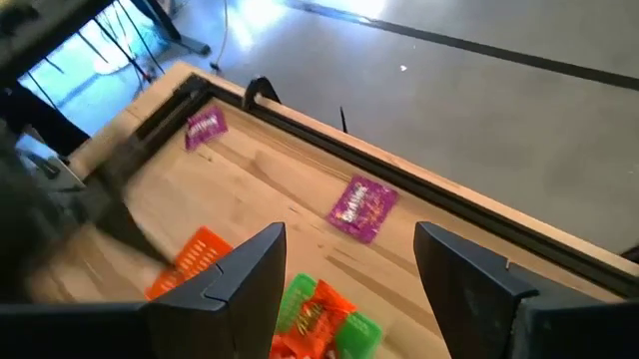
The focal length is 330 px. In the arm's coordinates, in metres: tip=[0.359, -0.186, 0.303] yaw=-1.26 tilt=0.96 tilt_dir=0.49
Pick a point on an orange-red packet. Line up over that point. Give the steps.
Orange-red packet: pixel (324, 310)
Spot straight below the gripper: (405, 344)
Offset right in the picture ≈ -0.076 m
Offset up in the picture ≈ 0.029 m
Picture right, in the arm's axes = (cos(yaw), sin(yaw)) = (cos(-1.26), sin(-1.26)) = (0.306, -0.952)
Picture up, in the arm's axes = (-sin(yaw), cos(yaw)) = (0.952, 0.306)
Move = offset right × picture right + offset up × picture up = -0.076 × (0.306, -0.952) + 0.029 × (0.952, 0.306) = (0.004, 0.081) m
Goal = tip + move = (0.359, -0.186) + (0.004, 0.081) = (0.363, -0.105) m
Distance to move = √(0.004² + 0.081²) = 0.081 m
Lined up before the move (within 0.02 m)? 0.081 ≥ 0.02, so no
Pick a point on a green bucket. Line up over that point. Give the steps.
Green bucket: pixel (357, 338)
Spot straight below the gripper: (405, 344)
Offset right in the picture ≈ -0.046 m
Offset up in the picture ≈ 0.002 m
Picture right, in the arm's axes = (cos(yaw), sin(yaw)) = (cos(-1.26), sin(-1.26)) = (0.306, -0.952)
Picture up, in the arm's axes = (-sin(yaw), cos(yaw)) = (0.952, 0.306)
Move = offset right × picture right + offset up × picture up = -0.046 × (0.306, -0.952) + 0.002 × (0.952, 0.306) = (-0.012, 0.044) m
Goal = tip + move = (0.359, -0.186) + (-0.012, 0.044) = (0.347, -0.142) m
Distance to move = √((-0.012)² + 0.044²) = 0.046 m
Lined up before the move (within 0.02 m)? 0.046 ≥ 0.02, so no
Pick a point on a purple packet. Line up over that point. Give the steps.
Purple packet: pixel (362, 207)
Spot straight below the gripper: (405, 344)
Offset right in the picture ≈ -0.036 m
Offset up in the picture ≈ 0.173 m
Picture right, in the arm's axes = (cos(yaw), sin(yaw)) = (cos(-1.26), sin(-1.26)) = (0.306, -0.952)
Picture up, in the arm's axes = (-sin(yaw), cos(yaw)) = (0.952, 0.306)
Move = offset right × picture right + offset up × picture up = -0.036 × (0.306, -0.952) + 0.173 × (0.952, 0.306) = (0.154, 0.087) m
Goal = tip + move = (0.359, -0.186) + (0.154, 0.087) = (0.513, -0.099) m
Distance to move = √(0.154² + 0.087²) = 0.177 m
Lined up before the move (within 0.02 m)? 0.177 ≥ 0.02, so no
